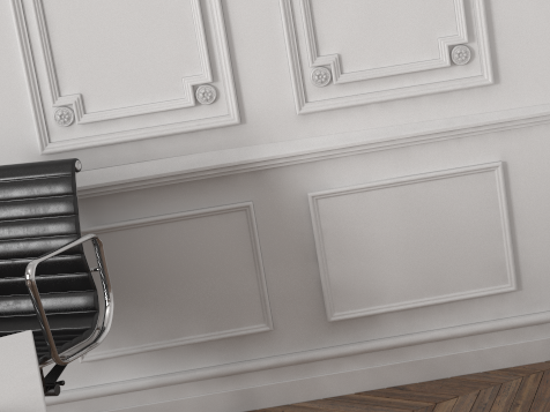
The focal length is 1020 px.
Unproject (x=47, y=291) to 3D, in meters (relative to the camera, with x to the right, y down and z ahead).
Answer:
(-0.59, 0.22, 2.72)

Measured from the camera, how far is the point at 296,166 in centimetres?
304

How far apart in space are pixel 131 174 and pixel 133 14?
467 mm

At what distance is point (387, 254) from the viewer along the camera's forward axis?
310 centimetres

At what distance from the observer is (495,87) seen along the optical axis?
118 inches

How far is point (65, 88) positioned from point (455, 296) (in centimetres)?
133

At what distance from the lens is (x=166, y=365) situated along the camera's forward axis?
126 inches

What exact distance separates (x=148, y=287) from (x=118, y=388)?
1.06 feet

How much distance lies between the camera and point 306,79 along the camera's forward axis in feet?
9.77

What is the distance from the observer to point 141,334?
316 centimetres

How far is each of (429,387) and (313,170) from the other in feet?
2.48

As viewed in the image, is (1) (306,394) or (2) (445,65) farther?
(1) (306,394)

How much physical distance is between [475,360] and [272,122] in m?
0.97

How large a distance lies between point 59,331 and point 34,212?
31 cm

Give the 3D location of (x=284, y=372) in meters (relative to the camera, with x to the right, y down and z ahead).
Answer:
(0.03, 0.51, 3.19)

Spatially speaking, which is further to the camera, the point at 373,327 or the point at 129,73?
the point at 373,327

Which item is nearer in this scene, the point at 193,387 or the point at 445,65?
the point at 445,65

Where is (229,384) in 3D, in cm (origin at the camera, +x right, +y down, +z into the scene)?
(-14, 54, 319)

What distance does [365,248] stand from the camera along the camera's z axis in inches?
122

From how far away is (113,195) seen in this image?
3059mm

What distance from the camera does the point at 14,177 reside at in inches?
106
